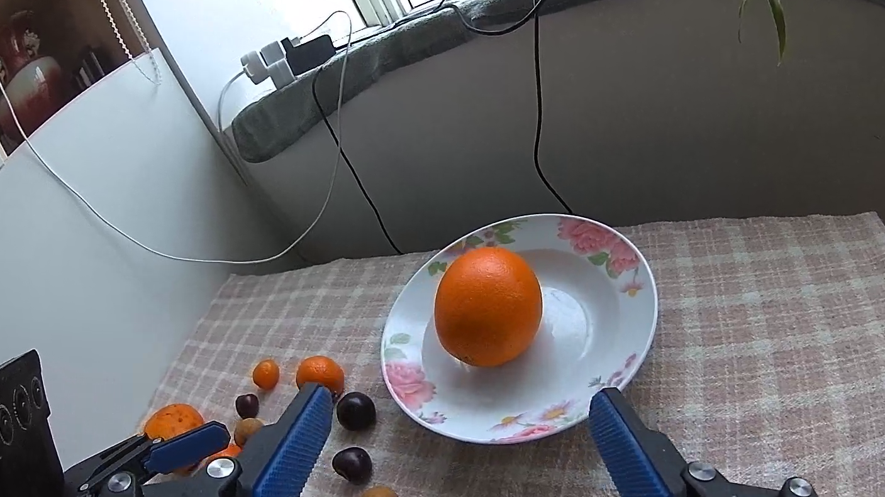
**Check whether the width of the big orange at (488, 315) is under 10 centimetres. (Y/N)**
Y

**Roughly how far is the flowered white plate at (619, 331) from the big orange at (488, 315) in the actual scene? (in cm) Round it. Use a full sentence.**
The segment joining the flowered white plate at (619, 331) and the big orange at (488, 315) has a length of 8 centimetres.

